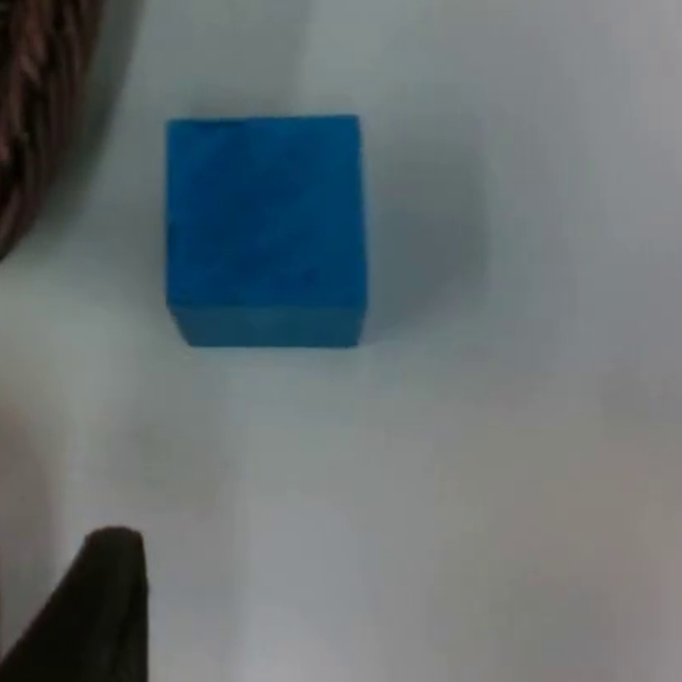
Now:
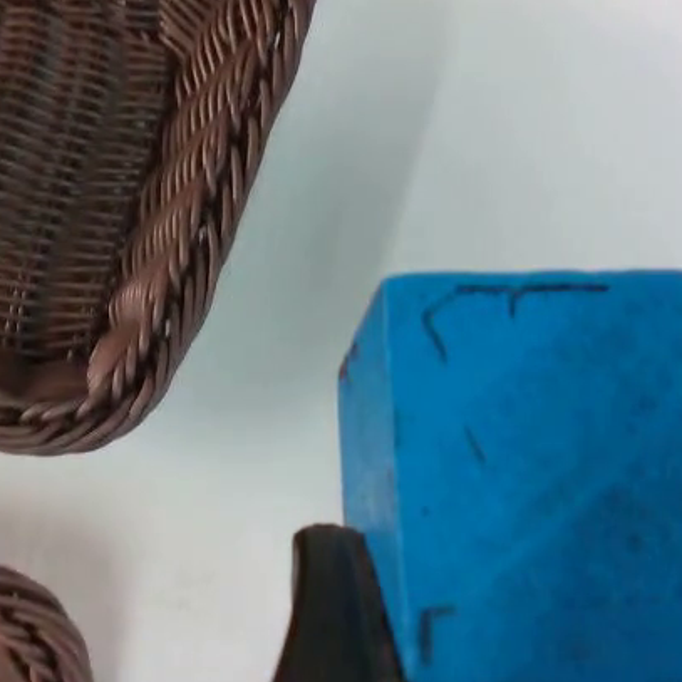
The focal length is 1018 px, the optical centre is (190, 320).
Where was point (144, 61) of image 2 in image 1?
out of view
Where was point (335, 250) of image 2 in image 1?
[249, 55]
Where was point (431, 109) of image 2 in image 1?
out of view
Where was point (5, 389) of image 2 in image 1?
out of view
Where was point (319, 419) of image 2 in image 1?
hidden
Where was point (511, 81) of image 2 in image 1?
out of view
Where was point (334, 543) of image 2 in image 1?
on the gripper
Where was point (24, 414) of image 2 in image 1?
out of view
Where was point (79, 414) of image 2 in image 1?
out of view
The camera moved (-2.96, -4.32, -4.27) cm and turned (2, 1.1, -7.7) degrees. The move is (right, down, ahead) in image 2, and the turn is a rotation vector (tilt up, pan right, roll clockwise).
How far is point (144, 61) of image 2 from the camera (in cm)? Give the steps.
Same point in image 1: out of view, so can't triangulate
Depth ≈ 36.7 cm
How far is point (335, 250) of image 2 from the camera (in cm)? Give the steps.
Same point in image 1: (249, 55)
Lens distortion: small
Corrected for the turn = (249, 55) rotated by (-2, -1.1, 7.7) degrees = (261, 102)
Parallax in y = 102 - 250 = -148 px
Pixels from centre = 102 - 320 = -218 px
Depth = (focal length × move down - pixels from centre × move ahead) / parallax = (1018 × (-4.32) - (-218) × (-4.27)) / (-148) = (-4397.76 - 930.86) / (-148) = -5328.62 / (-148) = 36.0 cm
